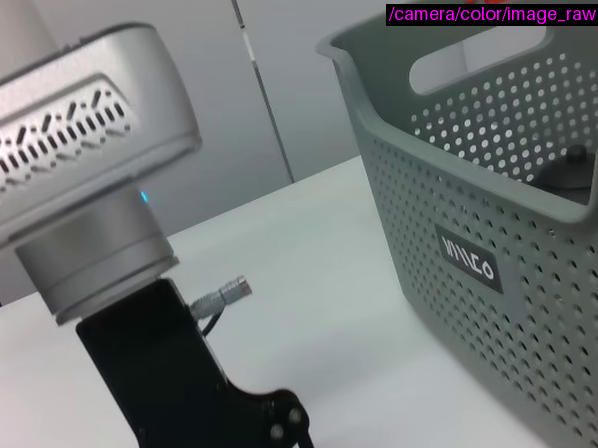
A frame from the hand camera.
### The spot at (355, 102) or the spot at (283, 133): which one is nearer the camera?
The spot at (355, 102).

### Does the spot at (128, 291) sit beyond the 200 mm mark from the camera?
Yes.

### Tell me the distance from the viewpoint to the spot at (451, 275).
Around 360 mm.

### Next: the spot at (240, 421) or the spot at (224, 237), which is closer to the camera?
The spot at (240, 421).

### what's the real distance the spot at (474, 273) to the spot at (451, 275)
Around 28 mm.

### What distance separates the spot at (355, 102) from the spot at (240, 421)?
Around 187 mm.

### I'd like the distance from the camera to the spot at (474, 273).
Around 332 mm.

